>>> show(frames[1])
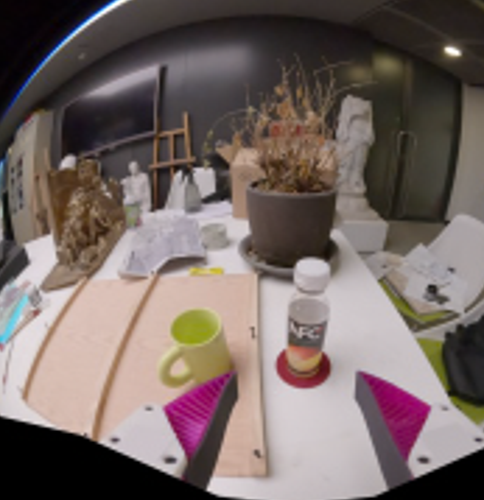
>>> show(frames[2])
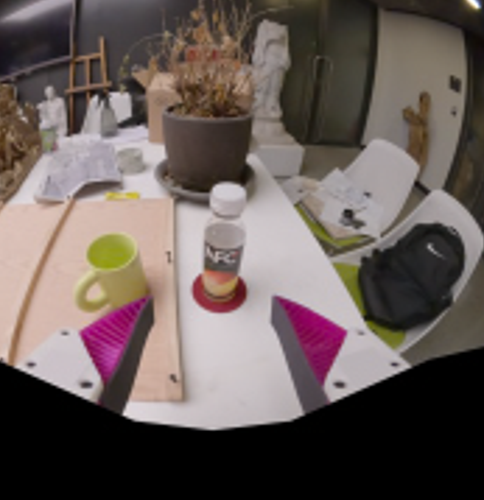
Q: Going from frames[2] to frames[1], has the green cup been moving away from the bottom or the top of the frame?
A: The top
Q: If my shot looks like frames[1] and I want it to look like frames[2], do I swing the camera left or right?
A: Right
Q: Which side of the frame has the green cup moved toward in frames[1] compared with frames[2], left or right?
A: Right
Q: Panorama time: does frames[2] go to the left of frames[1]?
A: No
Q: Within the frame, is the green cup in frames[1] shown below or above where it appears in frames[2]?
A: Below
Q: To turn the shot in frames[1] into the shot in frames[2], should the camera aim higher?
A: No
